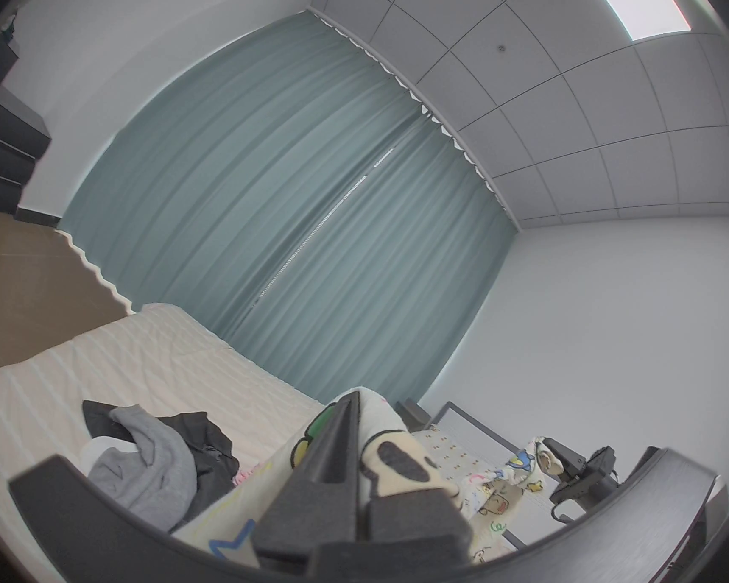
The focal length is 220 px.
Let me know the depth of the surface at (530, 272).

about 1.81 m

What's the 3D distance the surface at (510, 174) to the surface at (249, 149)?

about 2.28 m

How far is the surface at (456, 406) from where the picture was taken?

about 1.59 m

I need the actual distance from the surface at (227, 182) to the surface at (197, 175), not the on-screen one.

about 0.22 m

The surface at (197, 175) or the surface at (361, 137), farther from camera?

the surface at (361, 137)

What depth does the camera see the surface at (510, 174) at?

about 1.75 m

